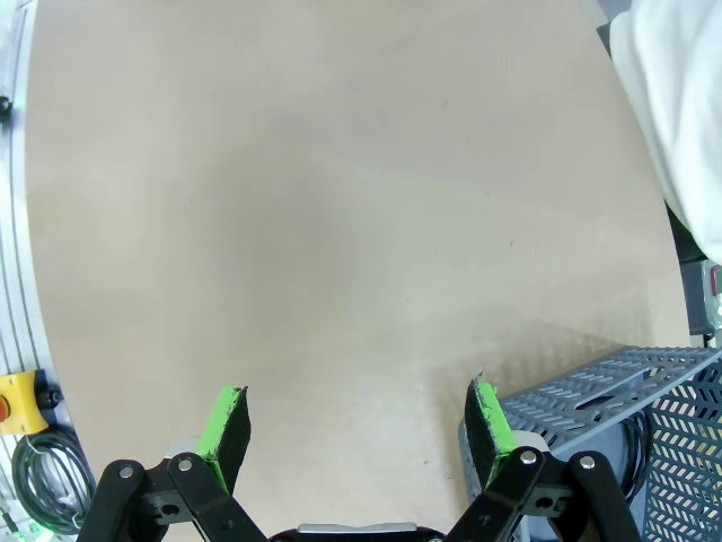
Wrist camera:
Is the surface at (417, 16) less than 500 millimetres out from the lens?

yes

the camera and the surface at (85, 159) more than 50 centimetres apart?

no

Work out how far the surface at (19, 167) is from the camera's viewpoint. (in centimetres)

39.3 centimetres

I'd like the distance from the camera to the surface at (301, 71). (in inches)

11.8 inches

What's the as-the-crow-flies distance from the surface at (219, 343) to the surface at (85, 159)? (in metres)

0.195 metres

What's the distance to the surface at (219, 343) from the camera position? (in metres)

0.286 metres

